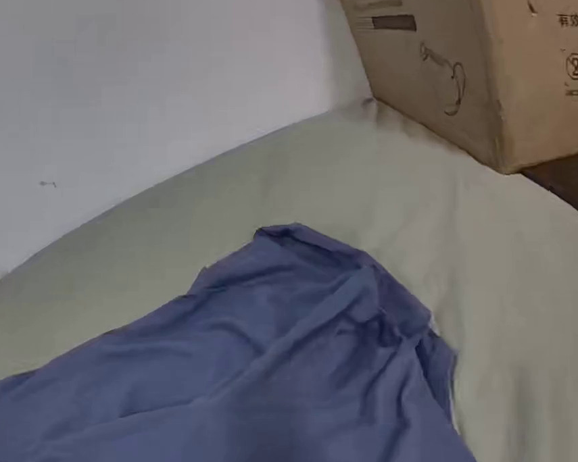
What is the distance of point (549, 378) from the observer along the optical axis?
0.243 m

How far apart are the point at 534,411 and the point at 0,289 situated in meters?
1.293

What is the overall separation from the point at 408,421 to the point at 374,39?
0.826 metres

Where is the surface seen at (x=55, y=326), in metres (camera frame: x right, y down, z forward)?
(-0.412, 0.150, 0.580)

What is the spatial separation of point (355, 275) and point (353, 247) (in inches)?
3.47

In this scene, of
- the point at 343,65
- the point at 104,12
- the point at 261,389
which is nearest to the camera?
the point at 261,389

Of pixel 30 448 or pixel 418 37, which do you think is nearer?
pixel 30 448

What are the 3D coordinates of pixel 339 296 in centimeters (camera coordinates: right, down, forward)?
(4.8, 6.1, 35.9)

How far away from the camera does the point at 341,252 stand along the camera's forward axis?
0.418 m

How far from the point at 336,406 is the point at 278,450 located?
5.7 centimetres

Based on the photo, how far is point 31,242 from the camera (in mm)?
1054

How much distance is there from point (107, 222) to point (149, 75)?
403 mm

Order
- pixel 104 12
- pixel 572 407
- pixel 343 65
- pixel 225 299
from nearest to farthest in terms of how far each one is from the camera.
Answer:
pixel 572 407, pixel 225 299, pixel 104 12, pixel 343 65

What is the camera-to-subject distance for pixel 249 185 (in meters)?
0.752

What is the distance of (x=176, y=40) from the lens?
35.46 inches

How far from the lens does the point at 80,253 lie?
84.6cm

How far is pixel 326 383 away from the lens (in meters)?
0.298

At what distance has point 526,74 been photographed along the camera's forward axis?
444mm

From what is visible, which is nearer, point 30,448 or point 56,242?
point 30,448

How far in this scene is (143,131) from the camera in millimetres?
988

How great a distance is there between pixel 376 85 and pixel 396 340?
824 mm

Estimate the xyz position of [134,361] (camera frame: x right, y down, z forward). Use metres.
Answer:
(-0.182, 0.147, 0.405)

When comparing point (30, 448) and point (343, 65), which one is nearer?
point (30, 448)
